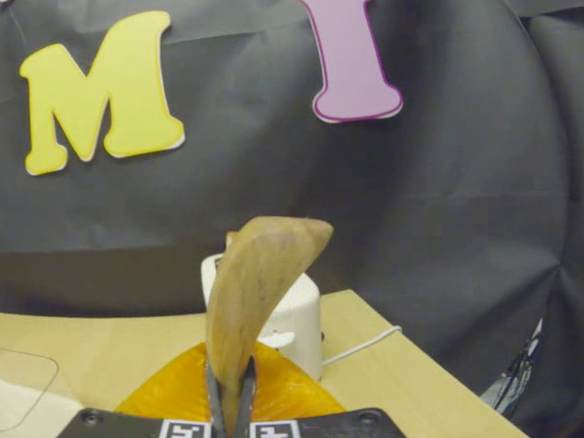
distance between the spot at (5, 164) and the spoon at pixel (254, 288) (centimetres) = 69.7
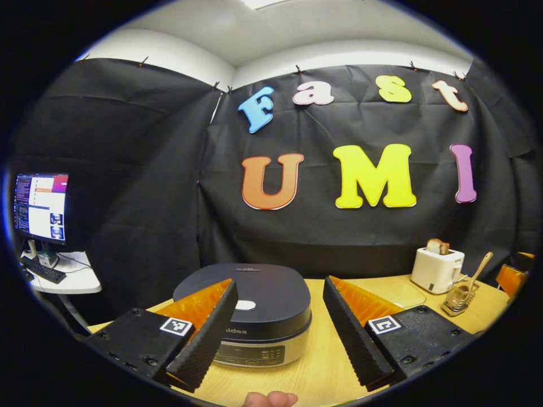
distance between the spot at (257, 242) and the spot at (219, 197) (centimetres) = 31.1
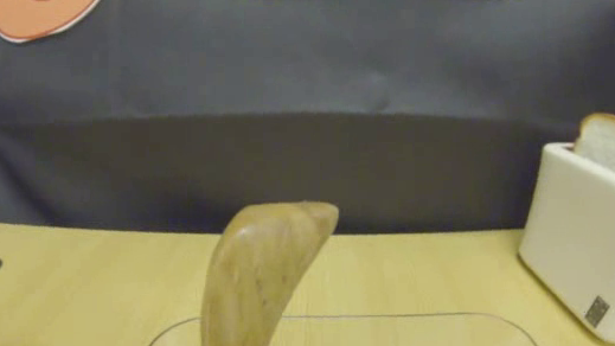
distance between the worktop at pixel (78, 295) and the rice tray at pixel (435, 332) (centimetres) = 38.8
